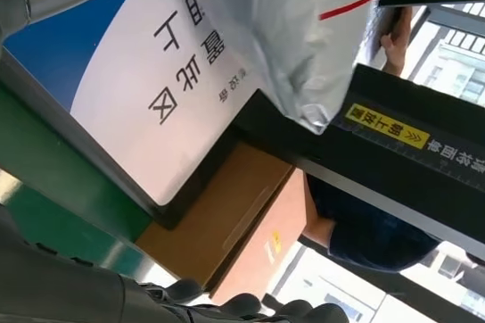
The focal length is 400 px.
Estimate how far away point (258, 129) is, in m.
0.458
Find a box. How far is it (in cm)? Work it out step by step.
Position in the image: (196, 249)
Opposite edges: (170, 271), (264, 153)
Apparent size = √((264 − 170)² + (271 − 153)²) = 151 px
Actual size ≈ 17.9 cm
Depth = focal length × actual size / apparent size = 400 × 17.9 / 151 = 47.4 cm
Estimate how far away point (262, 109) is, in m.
0.464
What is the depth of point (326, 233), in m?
1.115
